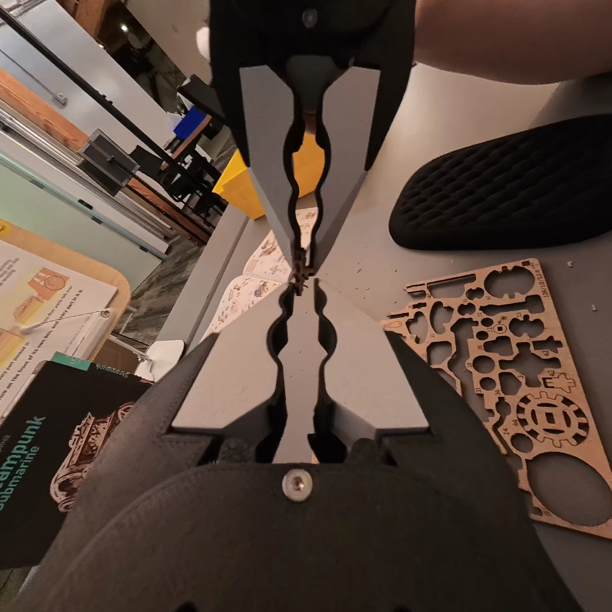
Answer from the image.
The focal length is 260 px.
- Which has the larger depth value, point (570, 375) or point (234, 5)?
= point (570, 375)
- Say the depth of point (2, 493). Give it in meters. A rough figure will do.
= 0.25
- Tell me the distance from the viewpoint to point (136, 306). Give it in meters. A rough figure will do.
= 3.71
